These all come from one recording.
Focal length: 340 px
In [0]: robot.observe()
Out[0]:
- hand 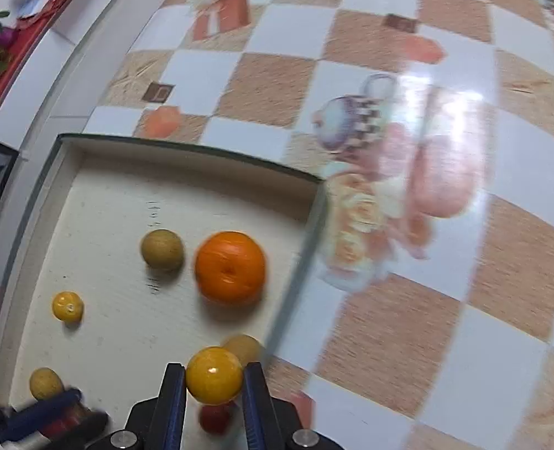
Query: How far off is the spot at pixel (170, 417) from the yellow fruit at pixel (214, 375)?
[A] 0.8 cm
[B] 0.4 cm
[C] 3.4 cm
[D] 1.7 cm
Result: C
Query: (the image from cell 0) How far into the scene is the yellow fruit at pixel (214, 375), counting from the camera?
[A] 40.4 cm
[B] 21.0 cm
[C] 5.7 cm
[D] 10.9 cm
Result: D
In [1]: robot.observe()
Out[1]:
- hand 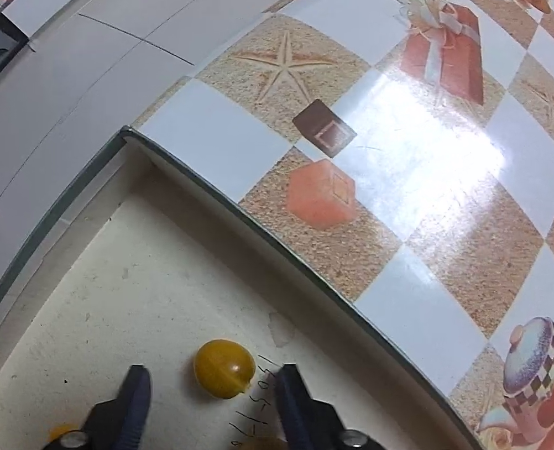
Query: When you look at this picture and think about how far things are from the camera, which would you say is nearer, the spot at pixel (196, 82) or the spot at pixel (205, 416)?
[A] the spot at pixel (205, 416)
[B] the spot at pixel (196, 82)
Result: A
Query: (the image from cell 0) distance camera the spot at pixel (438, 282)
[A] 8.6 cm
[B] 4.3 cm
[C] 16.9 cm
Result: C
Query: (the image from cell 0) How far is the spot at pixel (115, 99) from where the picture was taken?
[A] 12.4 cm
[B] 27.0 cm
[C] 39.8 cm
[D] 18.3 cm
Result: B
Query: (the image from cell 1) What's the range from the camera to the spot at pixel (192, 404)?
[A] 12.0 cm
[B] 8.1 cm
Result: A
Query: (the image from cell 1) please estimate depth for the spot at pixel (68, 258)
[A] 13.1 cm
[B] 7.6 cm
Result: A
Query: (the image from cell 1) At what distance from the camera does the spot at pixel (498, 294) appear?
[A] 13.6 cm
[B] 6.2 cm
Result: A
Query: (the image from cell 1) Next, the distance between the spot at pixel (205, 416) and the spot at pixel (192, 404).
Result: 0.8 cm.
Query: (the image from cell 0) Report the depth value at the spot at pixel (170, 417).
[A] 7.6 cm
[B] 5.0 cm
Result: A
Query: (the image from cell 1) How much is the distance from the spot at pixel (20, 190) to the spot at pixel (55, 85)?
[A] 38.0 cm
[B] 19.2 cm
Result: A
